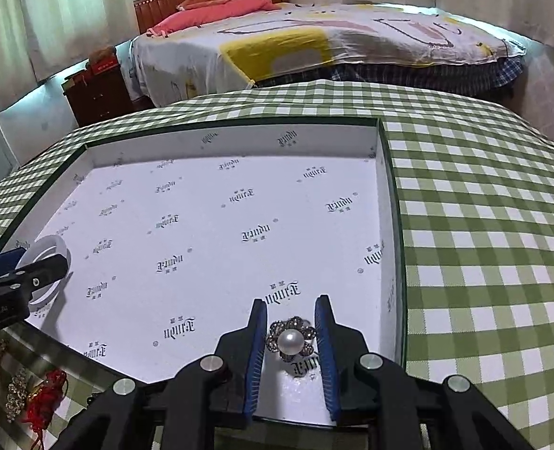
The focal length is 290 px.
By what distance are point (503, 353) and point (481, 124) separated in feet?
1.09

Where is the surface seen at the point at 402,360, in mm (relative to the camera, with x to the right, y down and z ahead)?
(42, 46, 84)

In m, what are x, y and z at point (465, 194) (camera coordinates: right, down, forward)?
(0.142, -0.024, 0.185)

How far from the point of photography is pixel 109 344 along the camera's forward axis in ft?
0.45

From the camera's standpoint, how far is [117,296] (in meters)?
0.16

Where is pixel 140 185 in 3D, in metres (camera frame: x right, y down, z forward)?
(-0.127, -0.037, 0.246)

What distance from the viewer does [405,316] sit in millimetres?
95

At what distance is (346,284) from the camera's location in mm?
146

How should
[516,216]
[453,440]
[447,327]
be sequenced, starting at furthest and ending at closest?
[516,216]
[447,327]
[453,440]

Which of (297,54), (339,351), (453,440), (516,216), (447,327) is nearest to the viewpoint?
(453,440)

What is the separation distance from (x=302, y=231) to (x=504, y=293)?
0.425 ft

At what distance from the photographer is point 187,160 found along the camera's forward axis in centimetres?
26.2

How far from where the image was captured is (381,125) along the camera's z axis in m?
0.20

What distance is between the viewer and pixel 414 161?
22.1 centimetres

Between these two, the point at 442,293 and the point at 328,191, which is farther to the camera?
the point at 328,191

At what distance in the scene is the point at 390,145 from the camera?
0.24m

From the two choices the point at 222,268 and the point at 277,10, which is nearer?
the point at 222,268

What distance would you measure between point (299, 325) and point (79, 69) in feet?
8.09

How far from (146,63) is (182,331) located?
4.833ft

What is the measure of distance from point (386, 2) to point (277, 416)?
6.446 feet

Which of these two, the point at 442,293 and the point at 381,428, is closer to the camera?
the point at 381,428

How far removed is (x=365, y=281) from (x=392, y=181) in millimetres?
57

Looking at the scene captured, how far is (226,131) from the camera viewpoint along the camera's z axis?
0.24 meters
